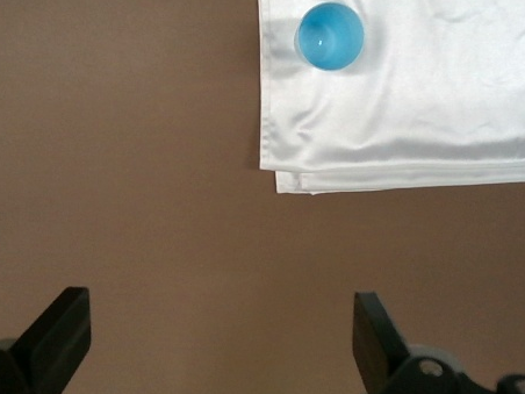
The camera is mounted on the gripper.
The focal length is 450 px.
Input: how wide is the translucent blue cup, more than 5 centimetres? True or false?
Output: true
Input: How far from the camera would you say the translucent blue cup is? Tell me briefly.
Output: Estimated at 49 centimetres.
